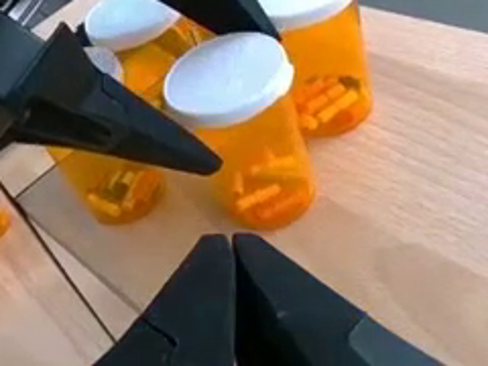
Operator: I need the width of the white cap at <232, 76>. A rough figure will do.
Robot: 5cm
